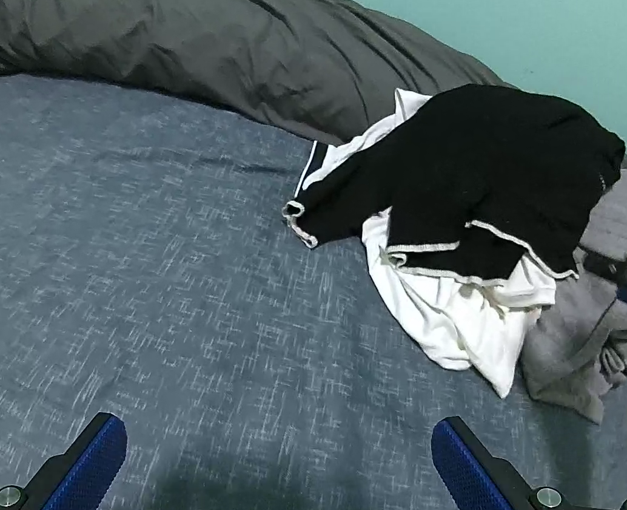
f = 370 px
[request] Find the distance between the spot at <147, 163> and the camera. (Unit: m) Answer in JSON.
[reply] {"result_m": 0.368}
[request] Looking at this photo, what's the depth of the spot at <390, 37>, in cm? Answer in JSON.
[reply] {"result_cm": 53.5}
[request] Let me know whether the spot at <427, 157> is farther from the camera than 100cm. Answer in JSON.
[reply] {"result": false}
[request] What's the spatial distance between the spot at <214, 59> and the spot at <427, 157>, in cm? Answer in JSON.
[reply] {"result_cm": 29.7}
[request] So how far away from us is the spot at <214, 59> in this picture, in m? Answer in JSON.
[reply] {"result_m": 0.436}
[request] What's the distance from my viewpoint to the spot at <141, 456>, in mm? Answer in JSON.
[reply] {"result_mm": 186}
